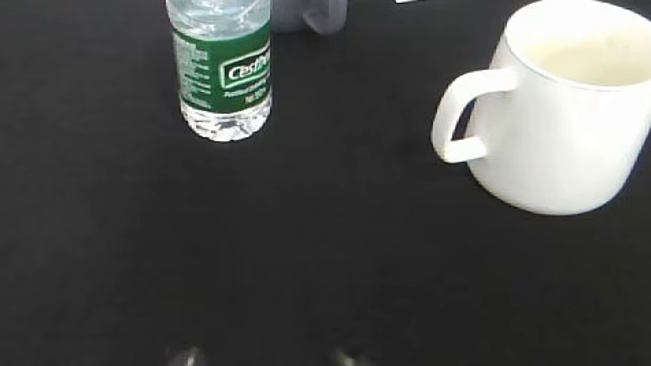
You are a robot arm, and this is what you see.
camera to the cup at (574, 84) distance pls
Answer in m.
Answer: It's roughly 0.318 meters from the lens.
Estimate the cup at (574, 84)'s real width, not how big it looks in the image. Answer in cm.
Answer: 8.6 centimeters or so.
